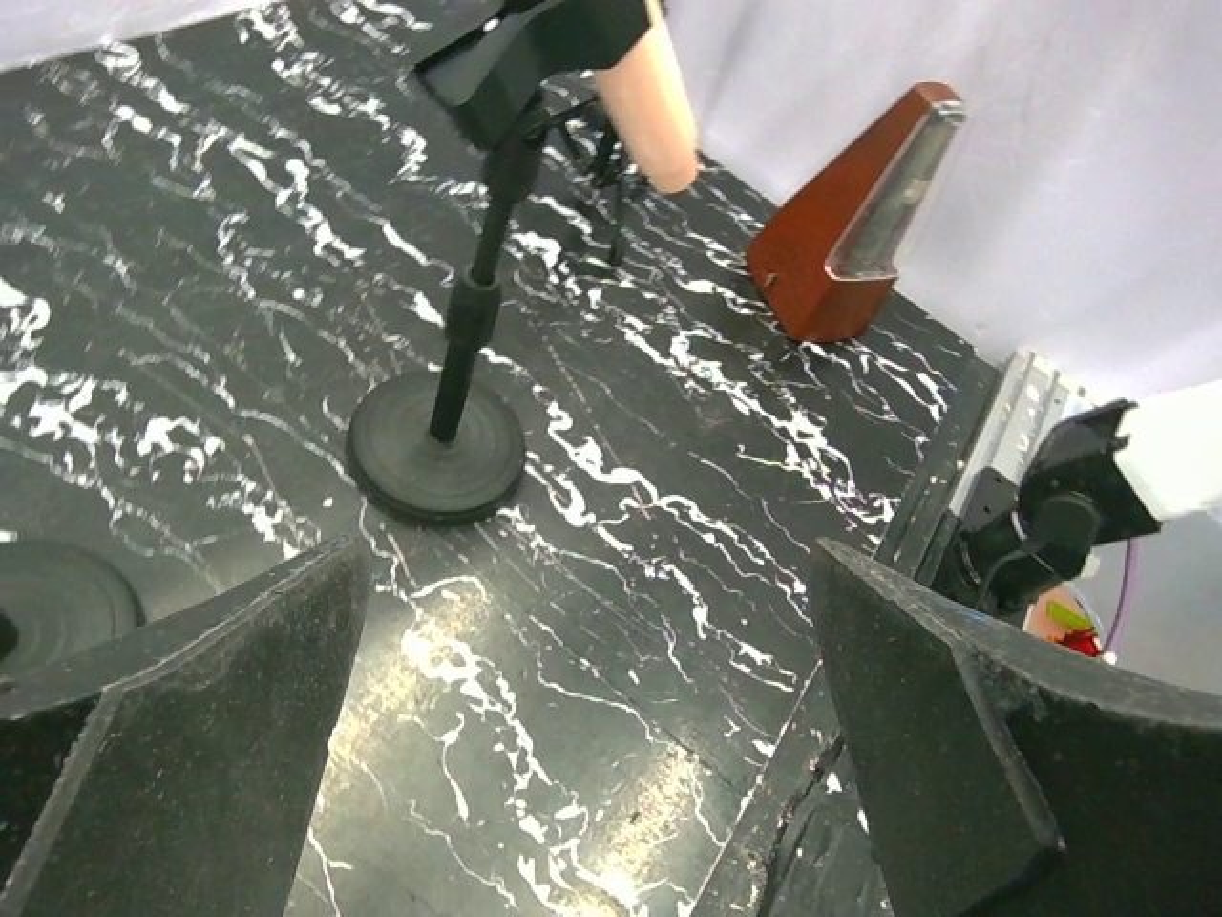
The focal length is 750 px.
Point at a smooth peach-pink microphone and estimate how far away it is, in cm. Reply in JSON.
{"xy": [642, 90], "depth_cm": 29.7}
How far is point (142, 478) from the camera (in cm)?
40.4
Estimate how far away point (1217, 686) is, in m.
0.573
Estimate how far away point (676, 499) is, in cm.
51.0
